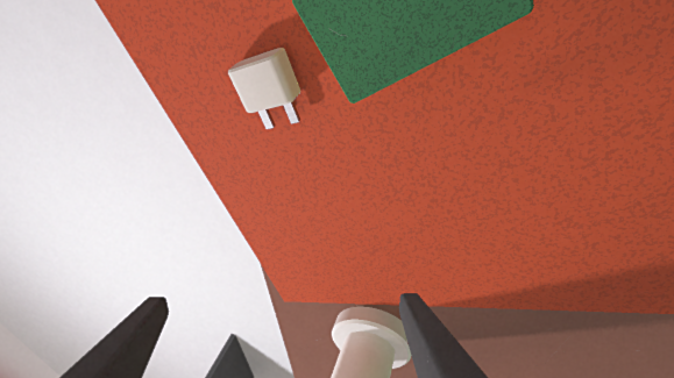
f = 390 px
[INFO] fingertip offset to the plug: left: 2 cm; up: 6 cm; forward: 17 cm
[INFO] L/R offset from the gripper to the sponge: right: 5 cm
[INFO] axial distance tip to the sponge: 10 cm
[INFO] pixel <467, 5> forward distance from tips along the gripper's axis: 9 cm
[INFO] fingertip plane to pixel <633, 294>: 13 cm
